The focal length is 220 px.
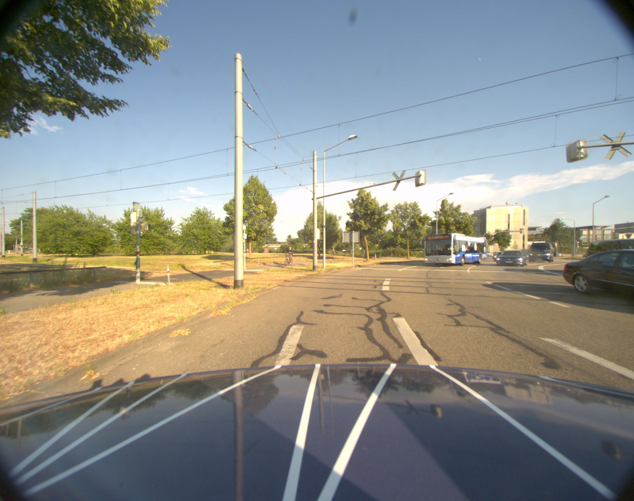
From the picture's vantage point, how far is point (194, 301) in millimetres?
6891

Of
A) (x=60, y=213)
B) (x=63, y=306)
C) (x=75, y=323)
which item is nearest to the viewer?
(x=75, y=323)

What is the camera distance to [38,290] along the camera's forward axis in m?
8.85

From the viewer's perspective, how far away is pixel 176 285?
10706mm

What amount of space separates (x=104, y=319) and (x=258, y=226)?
19203 mm

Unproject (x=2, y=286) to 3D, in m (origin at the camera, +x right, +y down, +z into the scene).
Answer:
(-13.75, 1.48, 9.70)

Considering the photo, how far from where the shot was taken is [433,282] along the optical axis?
11129 millimetres

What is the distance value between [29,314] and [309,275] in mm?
11101

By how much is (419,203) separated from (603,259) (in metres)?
28.6

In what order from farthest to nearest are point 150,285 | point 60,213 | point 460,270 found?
point 60,213
point 460,270
point 150,285

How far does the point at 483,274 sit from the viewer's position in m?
14.3

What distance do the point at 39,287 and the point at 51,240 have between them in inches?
1586

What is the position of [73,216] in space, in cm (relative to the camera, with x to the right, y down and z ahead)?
(-3992, -599, 3626)

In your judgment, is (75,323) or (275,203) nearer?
(75,323)

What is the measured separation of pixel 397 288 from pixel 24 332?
1060 centimetres

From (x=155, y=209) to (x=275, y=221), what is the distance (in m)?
34.5

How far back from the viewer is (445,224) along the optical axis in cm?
3916

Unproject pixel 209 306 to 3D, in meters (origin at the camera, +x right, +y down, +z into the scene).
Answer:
(-2.99, 1.47, 6.12)

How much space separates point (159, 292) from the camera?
842 centimetres

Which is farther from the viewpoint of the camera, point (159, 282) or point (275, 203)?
point (275, 203)

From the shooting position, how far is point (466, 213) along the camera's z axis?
36459 mm

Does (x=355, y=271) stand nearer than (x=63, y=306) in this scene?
No

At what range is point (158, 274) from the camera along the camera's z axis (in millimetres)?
16187
